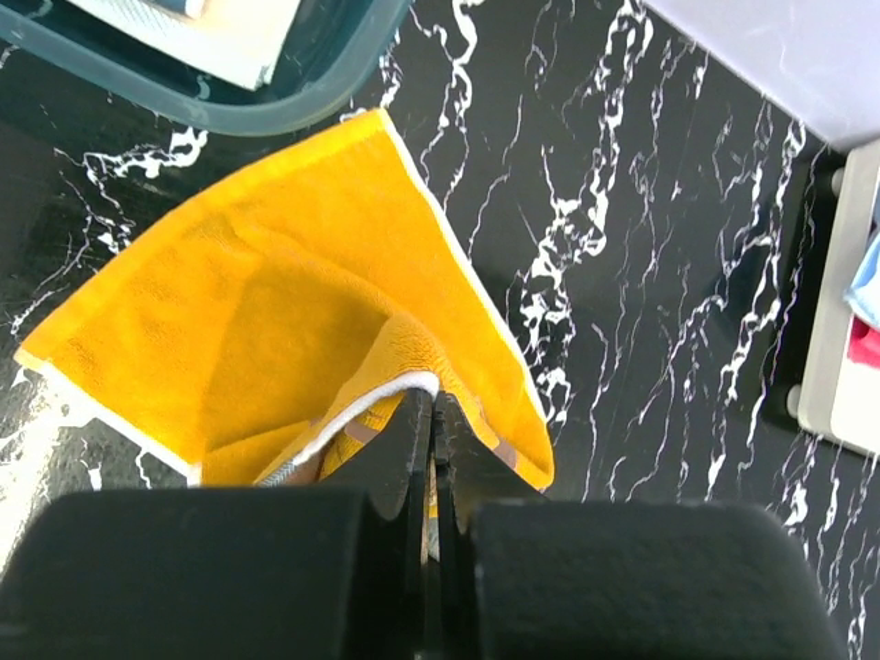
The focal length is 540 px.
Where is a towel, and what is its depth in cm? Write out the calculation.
Location: (261, 330)
Edges: (162, 458), (478, 280)
Size in the image = √((478 − 162)² + (458 − 280)²) = 363 px
Actual size ≈ 21.9 cm
Depth = focal length × actual size / size in the image = 540 × 21.9 / 363 = 32.6 cm
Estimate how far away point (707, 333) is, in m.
0.463
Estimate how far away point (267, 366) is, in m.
0.314
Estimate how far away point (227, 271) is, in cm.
29.7
